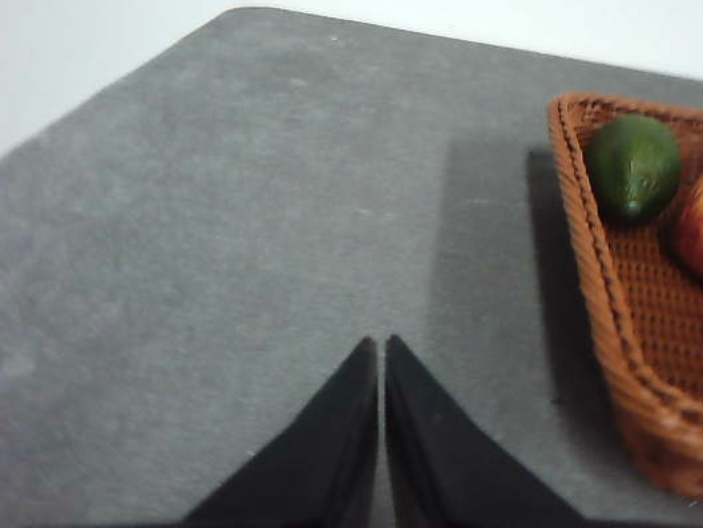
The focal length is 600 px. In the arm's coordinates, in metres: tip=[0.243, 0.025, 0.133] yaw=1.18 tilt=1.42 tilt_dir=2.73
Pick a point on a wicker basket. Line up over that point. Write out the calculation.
Wicker basket: at (659, 322)
Spot straight below the gripper: below the picture
Offset right in the picture ≈ 0.155 m
Offset up in the picture ≈ 0.148 m
Picture right, in the arm's axes = (cos(yaw), sin(yaw)) = (cos(1.18), sin(1.18)) = (0.381, 0.925)
Picture up, in the arm's axes = (-sin(yaw), cos(yaw)) = (-0.925, 0.381)
Move = offset right · picture right + offset up · picture up = 0.155 · (0.381, 0.925) + 0.148 · (-0.925, 0.381) = (-0.078, 0.200) m
New position = tip + move = (0.243, 0.025) + (-0.078, 0.200) = (0.165, 0.225) m
Distance to move = √((-0.078)² + 0.200²) = 0.215 m
Already lined up (within 0.02 m)? 0.215 ≥ 0.02, so no
